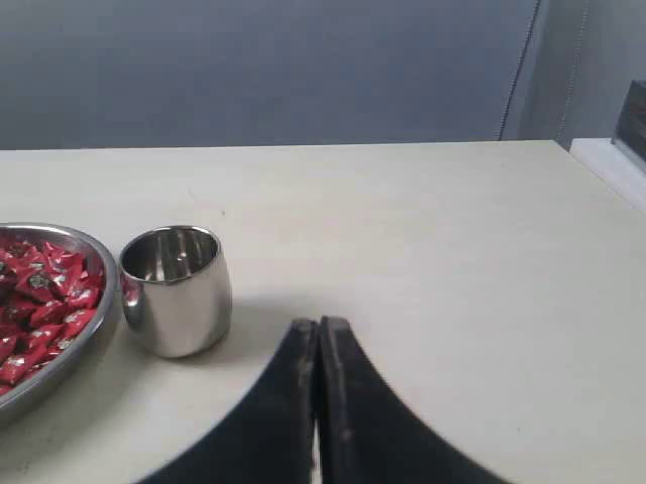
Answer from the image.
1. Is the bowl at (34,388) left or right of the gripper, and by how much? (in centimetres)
Left: 16.4 cm.
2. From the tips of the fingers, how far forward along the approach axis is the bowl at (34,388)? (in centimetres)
13.8 cm.
